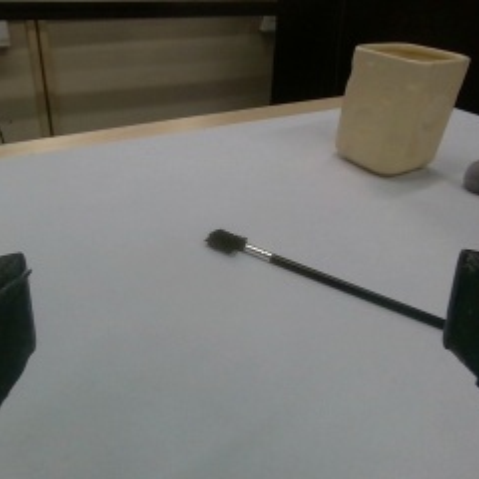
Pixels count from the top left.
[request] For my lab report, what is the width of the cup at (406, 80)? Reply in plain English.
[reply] About 9.6 cm across.
